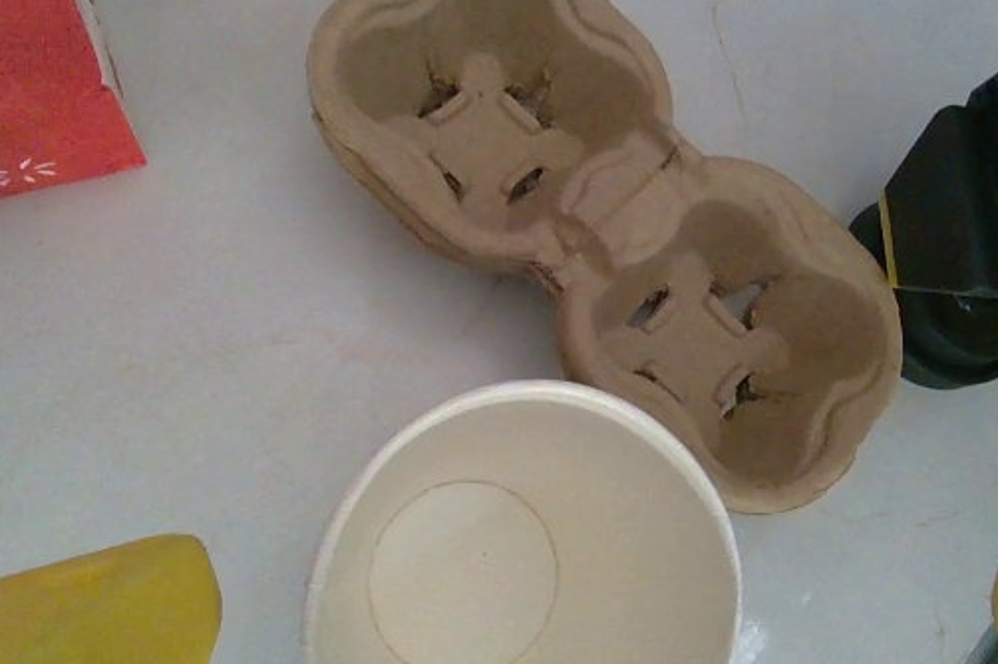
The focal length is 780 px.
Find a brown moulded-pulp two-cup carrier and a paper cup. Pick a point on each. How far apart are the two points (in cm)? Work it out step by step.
Brown moulded-pulp two-cup carrier: pixel (486, 92), depth ≈ 29.6 cm
Paper cup: pixel (525, 585), depth ≈ 25.9 cm
Offset in the image plane ≈ 17.3 cm
Depth offset = 29.6 - 25.9 = 3.7 cm
Straight-line distance = √(offset in the image plane² + depth offset²) = √(17.3² + 3.7²) = 17.7 cm
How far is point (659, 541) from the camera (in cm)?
19.5
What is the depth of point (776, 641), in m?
0.277
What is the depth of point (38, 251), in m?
0.247
